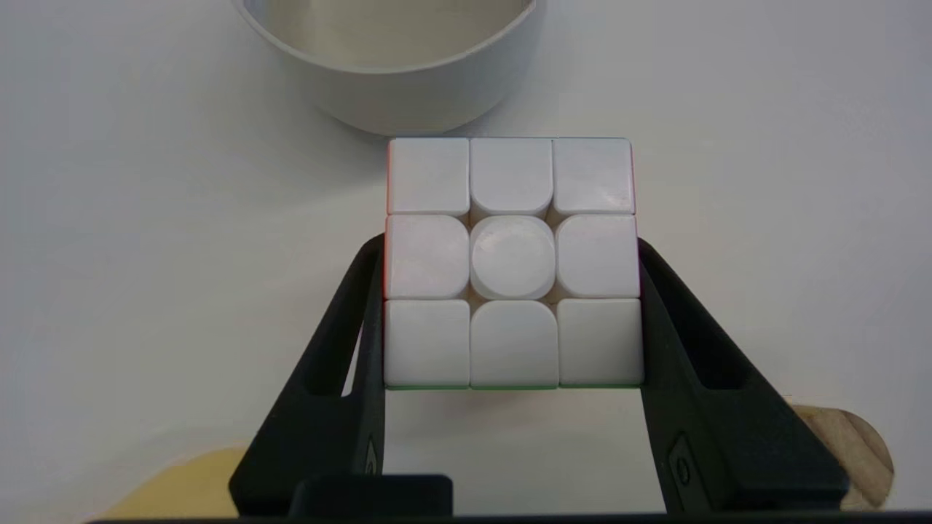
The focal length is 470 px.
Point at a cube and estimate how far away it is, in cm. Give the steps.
Pixel: (600, 322)
Endpoints: (599, 299), (601, 386)
Span in pixels = √((601 - 599)² + (386 - 299)²) = 87 px
Actual span ≈ 2.0 cm
Distance from the camera = focal length × actual span / span in pixels = 470 × 2.0 / 87 = 10.8 cm
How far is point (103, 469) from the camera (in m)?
0.17
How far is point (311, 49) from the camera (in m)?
0.20
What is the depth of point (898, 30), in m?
0.21
